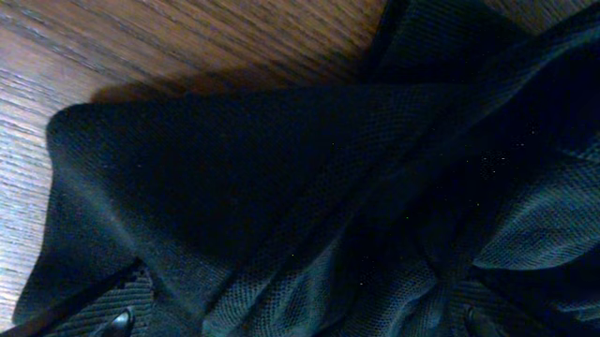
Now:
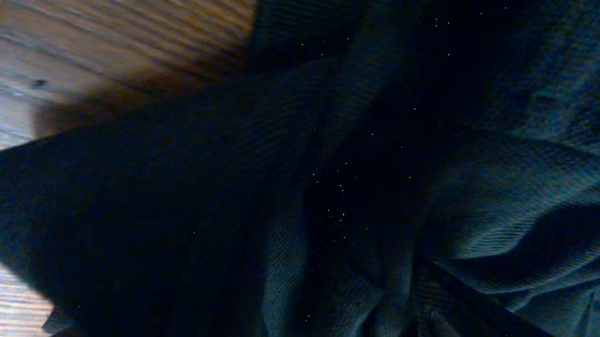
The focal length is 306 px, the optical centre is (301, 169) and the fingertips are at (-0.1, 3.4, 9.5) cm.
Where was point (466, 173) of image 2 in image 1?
[557, 197]
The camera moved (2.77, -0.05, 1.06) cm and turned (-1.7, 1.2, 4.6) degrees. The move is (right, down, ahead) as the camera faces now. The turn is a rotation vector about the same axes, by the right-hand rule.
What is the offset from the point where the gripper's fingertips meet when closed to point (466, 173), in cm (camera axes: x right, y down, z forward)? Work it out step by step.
In image 1: (557, 197)
Lens distortion: small
Corrected for the turn = (557, 197) rotated by (1.7, -1.2, -4.6) degrees = (547, 168)
Shift in x = 547 - 466 = 81 px
Pixels from centre = 547 - 301 = 246 px
Depth = (focal length × move right - pixels from centre × move ahead) / shift = (306 × 2.77 - 246 × 1.06) / 81 = (847.62 - 260.76) / 81 = 586.86 / 81 = 7.2 cm
Right of the camera = (x - centre x) × depth / focal length = (466 - 301) × 7.2 / 306 = 3.9 cm
Down from the camera = (y - centre y) × depth / focal length = (173 - 169) × 7.2 / 306 = 0.1 cm
From the fingertips = (right, down, depth) - fingertips = (3.9, 0.1, 7.2) - (-0.1, 3.4, 9.5) = (4.0, -3.3, -2.3) cm
Between the fingers? no
